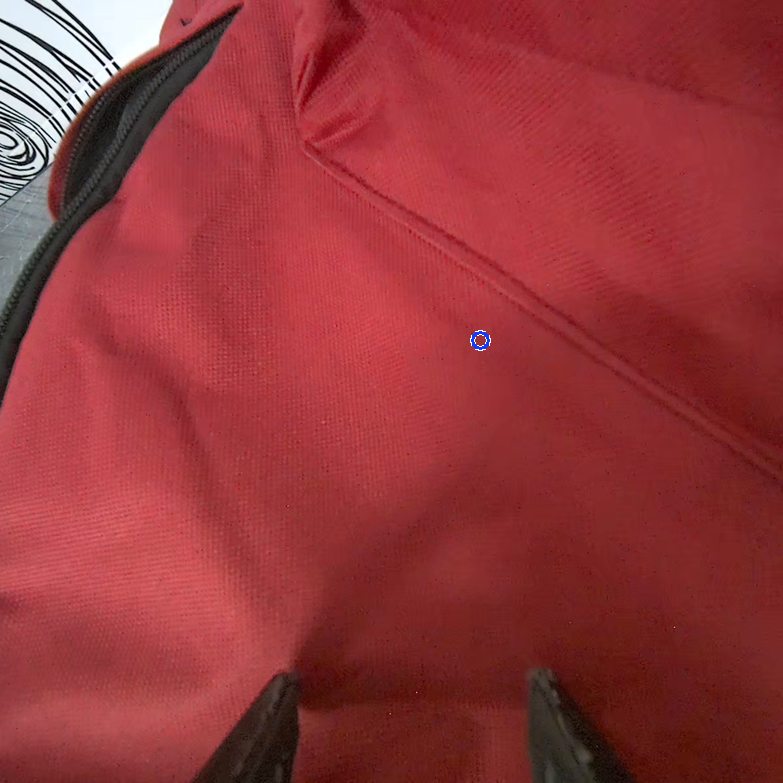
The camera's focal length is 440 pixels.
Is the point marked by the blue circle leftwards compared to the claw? No
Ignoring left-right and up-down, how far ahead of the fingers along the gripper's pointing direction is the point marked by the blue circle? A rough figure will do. ~3 cm
